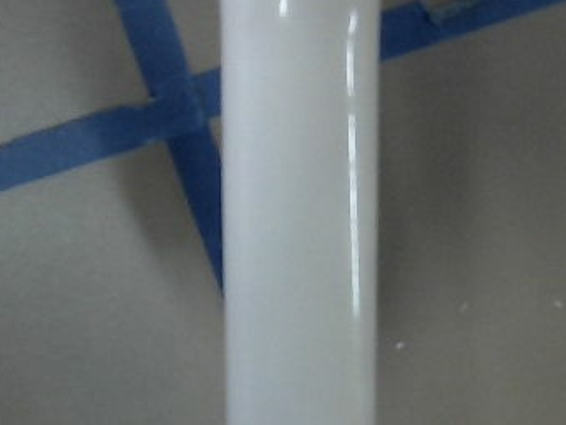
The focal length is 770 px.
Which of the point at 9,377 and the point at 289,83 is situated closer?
the point at 289,83

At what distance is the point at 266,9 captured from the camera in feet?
0.370

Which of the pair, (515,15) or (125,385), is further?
(125,385)

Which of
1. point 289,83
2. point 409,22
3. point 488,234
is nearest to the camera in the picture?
point 289,83

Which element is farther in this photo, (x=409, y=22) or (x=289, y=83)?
(x=409, y=22)

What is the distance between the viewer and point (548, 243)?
0.185 m

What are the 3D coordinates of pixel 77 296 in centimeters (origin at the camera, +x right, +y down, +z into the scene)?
(-4.7, 1.9, 17.4)

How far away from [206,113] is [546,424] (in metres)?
0.121

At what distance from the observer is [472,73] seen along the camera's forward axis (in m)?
0.167

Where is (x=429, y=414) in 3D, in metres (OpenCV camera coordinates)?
(0.037, 0.051, 0.199)

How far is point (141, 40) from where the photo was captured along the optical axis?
0.154m

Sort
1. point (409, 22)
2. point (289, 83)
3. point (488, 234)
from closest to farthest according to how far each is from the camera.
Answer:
1. point (289, 83)
2. point (409, 22)
3. point (488, 234)

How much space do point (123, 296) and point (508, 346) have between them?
0.311 feet

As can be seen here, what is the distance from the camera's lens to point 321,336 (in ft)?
0.390

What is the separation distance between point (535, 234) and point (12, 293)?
121 mm

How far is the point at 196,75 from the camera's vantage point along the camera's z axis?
0.159 m

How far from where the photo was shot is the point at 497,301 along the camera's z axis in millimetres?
189

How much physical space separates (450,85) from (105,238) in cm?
8.2

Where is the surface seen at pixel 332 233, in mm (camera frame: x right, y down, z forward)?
(7, 3, 117)

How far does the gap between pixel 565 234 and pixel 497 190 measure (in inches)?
0.84

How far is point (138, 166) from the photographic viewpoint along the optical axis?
164 millimetres

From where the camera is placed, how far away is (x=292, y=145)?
0.115 meters

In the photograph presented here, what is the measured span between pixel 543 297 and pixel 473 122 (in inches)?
1.95
